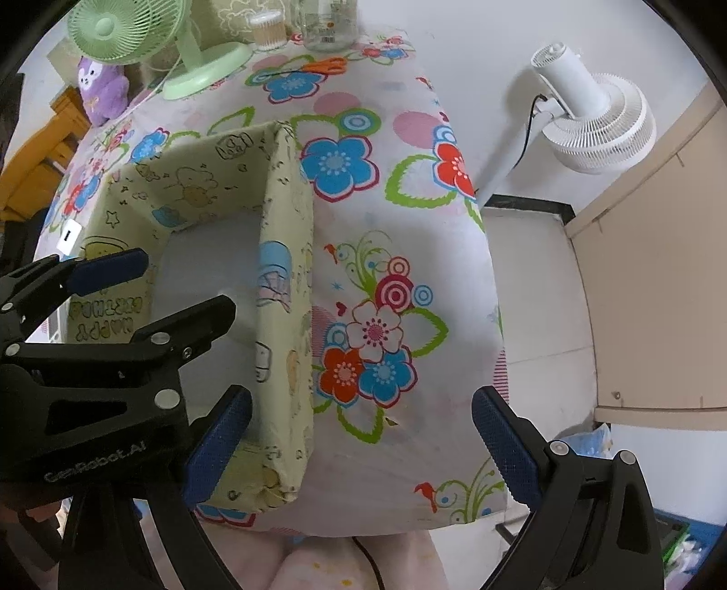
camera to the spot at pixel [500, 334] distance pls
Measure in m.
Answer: 0.20
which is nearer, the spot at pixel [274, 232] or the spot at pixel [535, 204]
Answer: spot at pixel [274, 232]
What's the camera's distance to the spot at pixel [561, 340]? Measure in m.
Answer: 0.92
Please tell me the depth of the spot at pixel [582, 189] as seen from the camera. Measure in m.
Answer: 0.79
